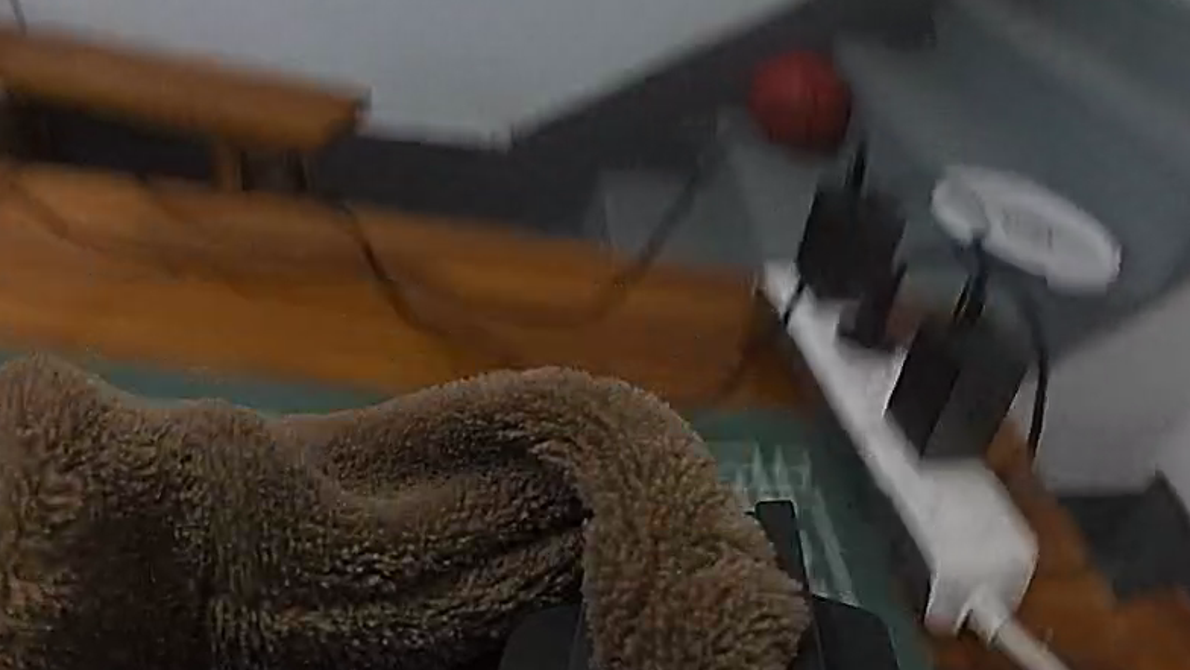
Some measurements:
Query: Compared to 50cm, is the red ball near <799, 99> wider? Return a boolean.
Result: false
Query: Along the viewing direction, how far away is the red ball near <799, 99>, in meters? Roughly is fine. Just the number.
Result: 1.80
